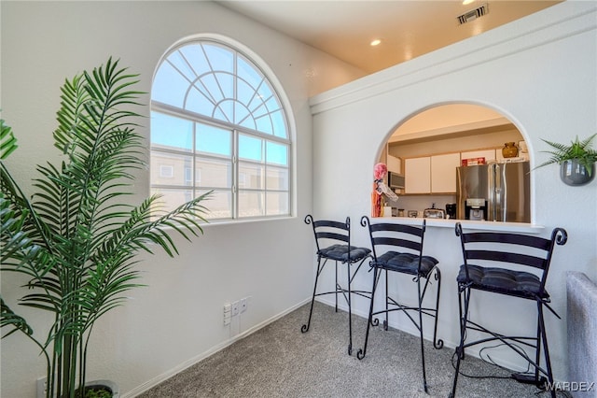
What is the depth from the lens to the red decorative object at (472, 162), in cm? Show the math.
Edges: (461, 163), (485, 160)
True size across the view: about 40.2 cm
Size in pixels = sqrt((485 - 461)^2 + (163 - 160)^2) = 24 px
Focal length: about 250 px
Distance = focal length * true size / size in pixels = 250 * 40.2 / 24 = 418.8 cm
